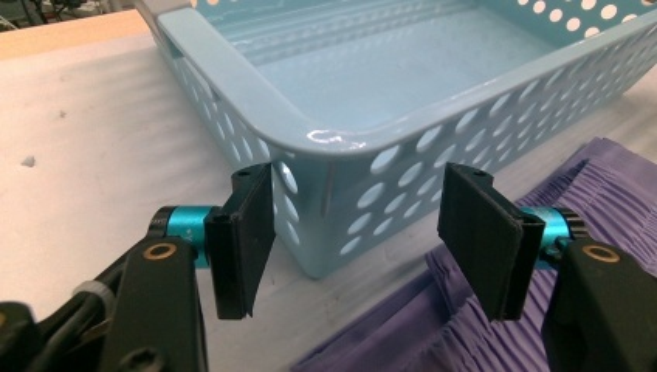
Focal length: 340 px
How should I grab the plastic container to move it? Pinch one wall at the rim with a finger on each side, then lift gently and keep it level.
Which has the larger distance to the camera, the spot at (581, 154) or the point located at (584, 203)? the spot at (581, 154)
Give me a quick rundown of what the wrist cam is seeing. A light blue plastic basket with perforated sides sits on a pale work surface, with one corner facing the camera. Purple pleated fabric lies beside it at the lower right. Two black gripper fingers with teal fittings are in the foreground.
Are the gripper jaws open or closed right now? Open
